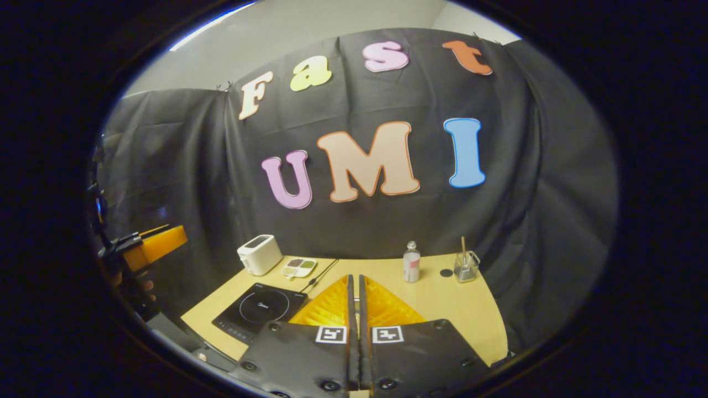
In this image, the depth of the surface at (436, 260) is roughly 28.2 inches.
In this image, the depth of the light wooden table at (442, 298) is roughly 18.9 inches.
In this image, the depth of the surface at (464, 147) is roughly 21.9 inches.
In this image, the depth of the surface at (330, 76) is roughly 22.6 inches.
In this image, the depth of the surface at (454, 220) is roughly 26.2 inches.
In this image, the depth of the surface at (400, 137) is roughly 24.0 inches.
